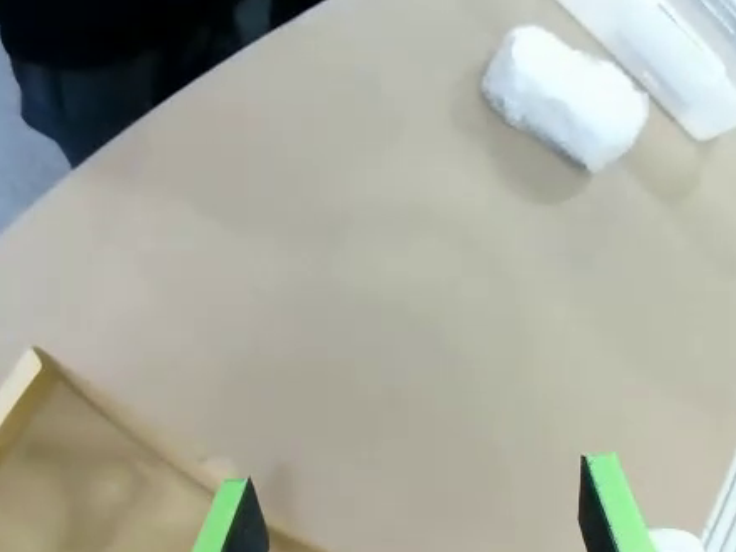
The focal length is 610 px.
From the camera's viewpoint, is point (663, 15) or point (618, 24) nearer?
point (663, 15)

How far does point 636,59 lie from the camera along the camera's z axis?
0.624 m

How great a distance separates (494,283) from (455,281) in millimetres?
35

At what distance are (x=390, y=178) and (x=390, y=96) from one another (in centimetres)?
8.5

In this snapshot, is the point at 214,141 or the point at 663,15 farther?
the point at 663,15

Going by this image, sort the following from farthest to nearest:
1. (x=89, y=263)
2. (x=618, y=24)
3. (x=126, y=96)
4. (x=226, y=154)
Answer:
(x=126, y=96) → (x=618, y=24) → (x=226, y=154) → (x=89, y=263)

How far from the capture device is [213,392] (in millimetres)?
393

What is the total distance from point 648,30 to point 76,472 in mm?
671

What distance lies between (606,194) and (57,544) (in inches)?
21.77

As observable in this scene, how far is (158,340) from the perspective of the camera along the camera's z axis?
39.3 centimetres

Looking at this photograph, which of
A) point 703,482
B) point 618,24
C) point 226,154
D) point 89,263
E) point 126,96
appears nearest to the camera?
point 89,263

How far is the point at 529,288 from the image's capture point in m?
0.498

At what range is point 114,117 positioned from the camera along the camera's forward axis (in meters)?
0.734

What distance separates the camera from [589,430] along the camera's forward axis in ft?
1.539

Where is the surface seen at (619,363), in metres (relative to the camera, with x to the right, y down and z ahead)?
(0.222, 0.076, 0.501)

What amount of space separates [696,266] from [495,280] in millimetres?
255

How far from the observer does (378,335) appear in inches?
17.43

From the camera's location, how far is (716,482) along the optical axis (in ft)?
1.624

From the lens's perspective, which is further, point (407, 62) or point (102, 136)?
point (102, 136)

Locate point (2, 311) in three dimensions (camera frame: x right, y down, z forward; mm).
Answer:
(-251, 21, 365)

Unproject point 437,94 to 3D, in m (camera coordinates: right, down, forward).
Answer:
(0.062, -0.167, 0.539)

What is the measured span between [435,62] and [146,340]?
1.188 ft

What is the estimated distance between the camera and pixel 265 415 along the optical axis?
0.397m
